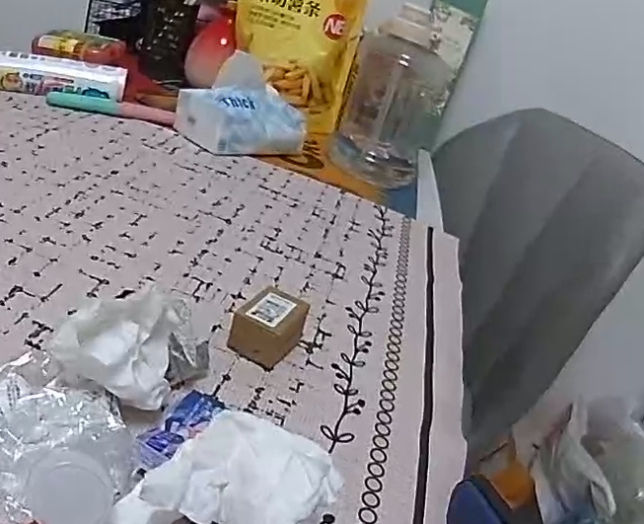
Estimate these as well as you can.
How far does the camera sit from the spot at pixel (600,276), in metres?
The depth is 0.761 metres.
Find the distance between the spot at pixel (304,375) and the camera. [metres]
Estimated at 0.372 metres.
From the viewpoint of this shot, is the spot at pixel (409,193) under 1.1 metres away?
yes
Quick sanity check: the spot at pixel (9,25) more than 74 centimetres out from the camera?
yes
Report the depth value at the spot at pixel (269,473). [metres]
It's 0.214 metres away.
